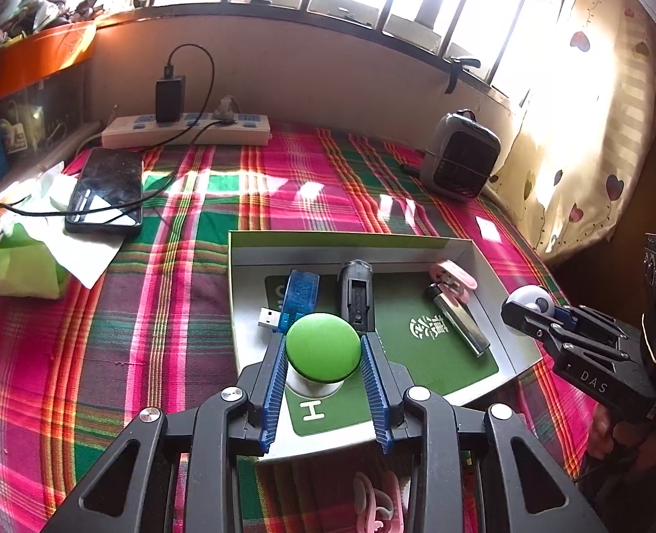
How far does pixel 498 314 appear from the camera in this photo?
0.779ft

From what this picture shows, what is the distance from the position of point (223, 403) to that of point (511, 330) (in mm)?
204

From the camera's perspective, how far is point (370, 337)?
4.54 inches

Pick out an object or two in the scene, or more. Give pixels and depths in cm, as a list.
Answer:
- black clip-like block (357, 290): 19.8 cm
- green-capped knob (322, 353): 11.2 cm
- open box (466, 245): 27.4 cm
- blue usb stick (298, 294): 18.7 cm
- lighter (457, 319): 22.2 cm

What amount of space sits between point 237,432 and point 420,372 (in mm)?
157

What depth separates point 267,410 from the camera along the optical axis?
0.243 feet

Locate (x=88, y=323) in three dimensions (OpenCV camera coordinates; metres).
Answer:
(-0.167, 0.040, 0.137)

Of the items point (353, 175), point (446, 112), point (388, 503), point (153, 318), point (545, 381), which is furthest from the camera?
point (446, 112)

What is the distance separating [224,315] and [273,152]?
26.5 cm

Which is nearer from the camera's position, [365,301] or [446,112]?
[365,301]

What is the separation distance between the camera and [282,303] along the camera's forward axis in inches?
7.07

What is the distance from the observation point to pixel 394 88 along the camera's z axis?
0.450 meters

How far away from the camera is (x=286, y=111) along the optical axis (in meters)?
0.453

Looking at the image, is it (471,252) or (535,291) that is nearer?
(535,291)

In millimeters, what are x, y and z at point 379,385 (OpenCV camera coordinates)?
(17, 39, 85)

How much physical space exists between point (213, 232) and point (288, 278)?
79mm

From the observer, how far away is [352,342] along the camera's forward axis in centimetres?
11.7

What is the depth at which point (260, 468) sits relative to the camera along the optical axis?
11.9cm
